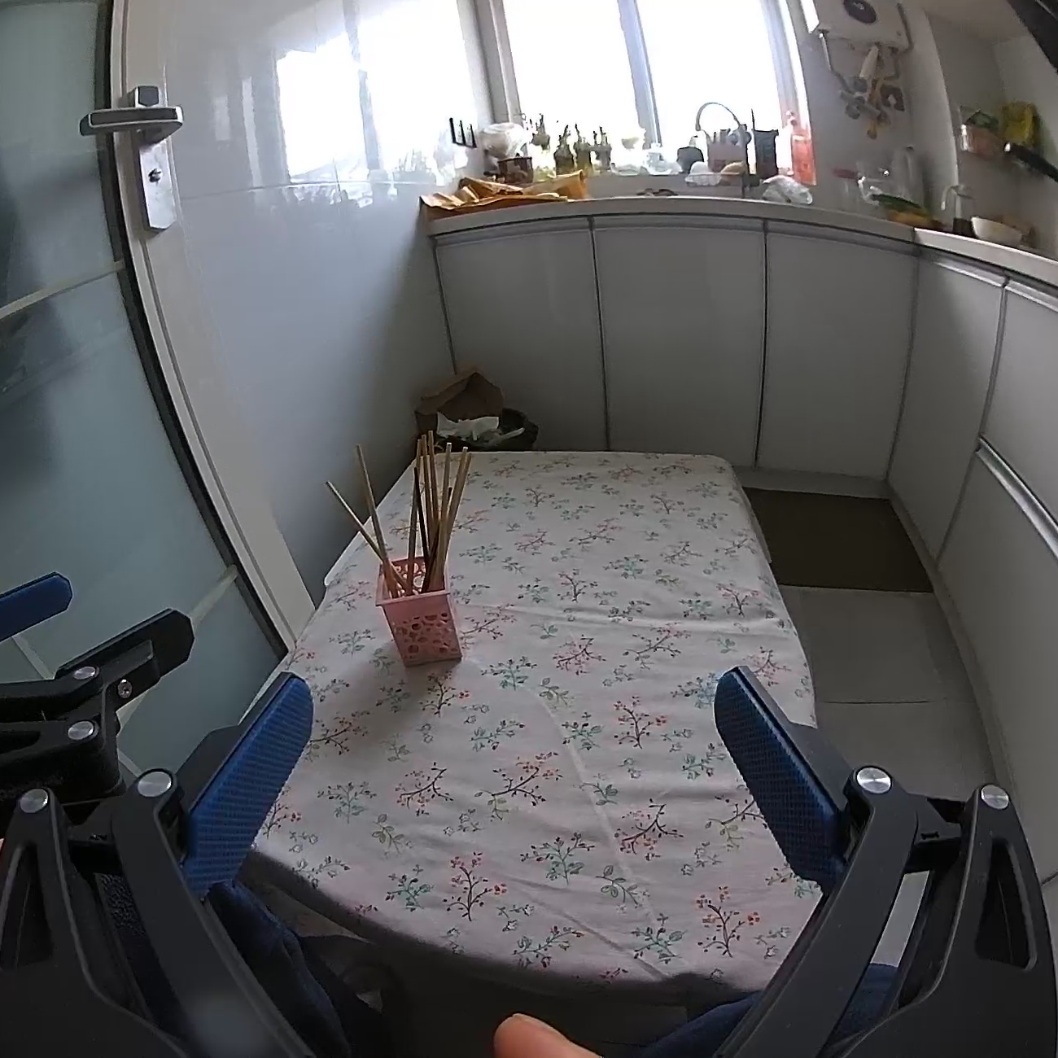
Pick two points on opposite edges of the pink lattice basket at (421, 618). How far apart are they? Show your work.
True span ≈ 6.9 cm
Edges: (387, 620), (451, 609)
Span in pixels = √((451 - 387)² + (620 - 609)²) = 65 px
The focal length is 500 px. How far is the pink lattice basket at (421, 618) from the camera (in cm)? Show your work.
Depth = focal length · true span / span in pixels = 500 · 6.9 / 65 = 53.1 cm
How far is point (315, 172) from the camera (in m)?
0.67
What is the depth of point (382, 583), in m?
0.51
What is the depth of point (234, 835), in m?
0.07
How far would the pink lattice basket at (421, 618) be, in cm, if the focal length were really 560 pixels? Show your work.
Depth = focal length · true span / span in pixels = 560 · 6.9 / 65 = 59.4 cm
